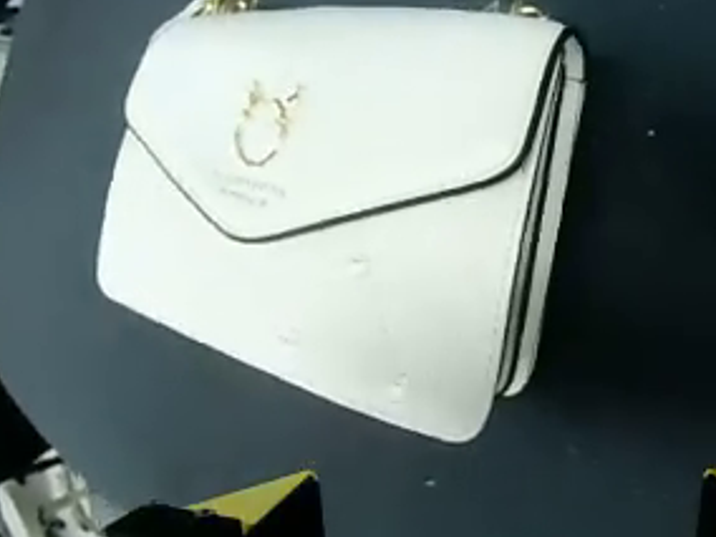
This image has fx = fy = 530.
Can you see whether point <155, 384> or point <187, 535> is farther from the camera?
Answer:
point <155, 384>
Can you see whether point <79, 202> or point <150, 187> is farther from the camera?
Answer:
point <79, 202>
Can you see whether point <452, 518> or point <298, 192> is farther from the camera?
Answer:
point <452, 518>
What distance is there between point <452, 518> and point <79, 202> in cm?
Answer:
34.5
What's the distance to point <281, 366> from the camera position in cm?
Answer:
18.7
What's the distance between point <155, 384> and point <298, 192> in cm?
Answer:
21.3
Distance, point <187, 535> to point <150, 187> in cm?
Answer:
17.2
